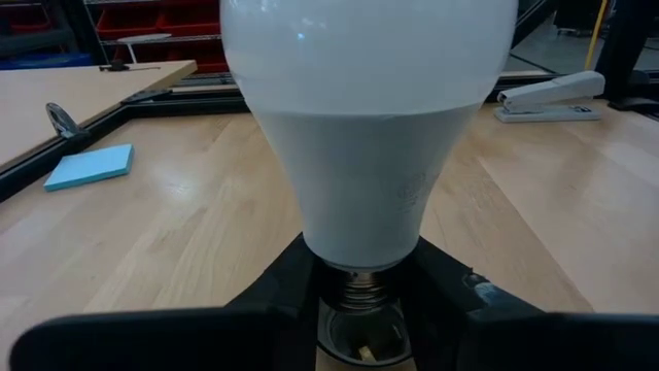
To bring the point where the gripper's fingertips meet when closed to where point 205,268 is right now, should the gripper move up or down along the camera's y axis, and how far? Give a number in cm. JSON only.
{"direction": "down", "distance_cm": 3.6}

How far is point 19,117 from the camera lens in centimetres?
52.3

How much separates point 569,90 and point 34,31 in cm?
376.6

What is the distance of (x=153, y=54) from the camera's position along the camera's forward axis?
258.7 cm

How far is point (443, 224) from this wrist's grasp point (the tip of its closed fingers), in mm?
165

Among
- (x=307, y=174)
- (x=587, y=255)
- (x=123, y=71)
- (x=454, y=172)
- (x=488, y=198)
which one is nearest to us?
(x=307, y=174)

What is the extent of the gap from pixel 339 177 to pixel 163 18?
3054mm

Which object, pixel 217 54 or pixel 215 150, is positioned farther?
pixel 217 54

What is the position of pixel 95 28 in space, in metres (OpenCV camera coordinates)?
(-1.869, -1.260, 2.605)

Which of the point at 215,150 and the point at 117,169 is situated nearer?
the point at 117,169

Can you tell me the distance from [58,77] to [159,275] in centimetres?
82.9

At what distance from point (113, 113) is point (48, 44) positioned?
299.0cm

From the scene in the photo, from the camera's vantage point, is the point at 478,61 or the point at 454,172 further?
the point at 454,172

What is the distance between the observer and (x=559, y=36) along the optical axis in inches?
160.63

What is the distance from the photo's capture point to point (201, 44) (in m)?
2.573

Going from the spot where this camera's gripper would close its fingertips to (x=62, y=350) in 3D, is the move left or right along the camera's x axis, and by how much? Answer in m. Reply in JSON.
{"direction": "left", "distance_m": 0.040}

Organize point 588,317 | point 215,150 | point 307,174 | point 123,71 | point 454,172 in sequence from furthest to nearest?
point 123,71
point 215,150
point 454,172
point 307,174
point 588,317

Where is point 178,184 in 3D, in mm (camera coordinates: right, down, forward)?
(-150, -3, 325)

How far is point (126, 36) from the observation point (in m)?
2.534

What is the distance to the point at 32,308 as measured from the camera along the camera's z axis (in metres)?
0.204

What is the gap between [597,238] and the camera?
235mm

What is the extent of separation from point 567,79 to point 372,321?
0.462m

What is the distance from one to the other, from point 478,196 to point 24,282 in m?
0.344

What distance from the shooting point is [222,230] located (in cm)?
26.2

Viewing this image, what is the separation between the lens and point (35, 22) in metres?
2.730

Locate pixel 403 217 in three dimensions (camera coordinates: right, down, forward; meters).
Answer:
(0.015, 0.006, 0.069)

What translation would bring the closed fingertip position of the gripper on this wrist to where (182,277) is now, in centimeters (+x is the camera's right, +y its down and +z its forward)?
(-10.9, 4.0, 11.1)
